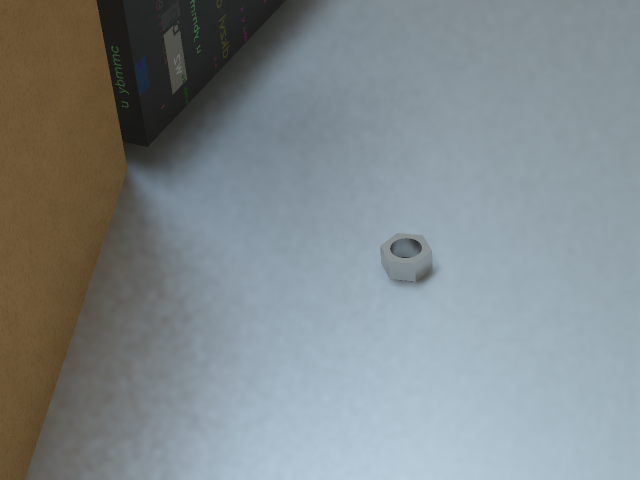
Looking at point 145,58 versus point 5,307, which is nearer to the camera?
point 5,307

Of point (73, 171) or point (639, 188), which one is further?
point (639, 188)

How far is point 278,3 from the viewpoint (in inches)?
20.44

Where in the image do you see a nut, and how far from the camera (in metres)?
(406, 249), 0.400 metres

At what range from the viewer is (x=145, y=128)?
0.450 metres

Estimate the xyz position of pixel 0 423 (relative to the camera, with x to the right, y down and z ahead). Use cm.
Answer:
(-7.4, 4.3, 32.6)

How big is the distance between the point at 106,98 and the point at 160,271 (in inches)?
2.24

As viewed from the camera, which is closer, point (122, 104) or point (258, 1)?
point (122, 104)

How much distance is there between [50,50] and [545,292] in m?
0.148

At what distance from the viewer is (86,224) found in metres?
0.399

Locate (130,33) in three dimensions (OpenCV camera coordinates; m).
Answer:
(-0.058, -0.063, 0.429)

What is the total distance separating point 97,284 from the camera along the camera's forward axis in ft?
1.317

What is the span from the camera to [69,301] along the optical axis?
0.382 metres

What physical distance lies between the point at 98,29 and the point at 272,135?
7.2 centimetres

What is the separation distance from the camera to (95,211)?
40.8cm

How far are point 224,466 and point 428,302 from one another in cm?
7.8

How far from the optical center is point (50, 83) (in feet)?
1.196

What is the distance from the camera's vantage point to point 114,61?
0.437m
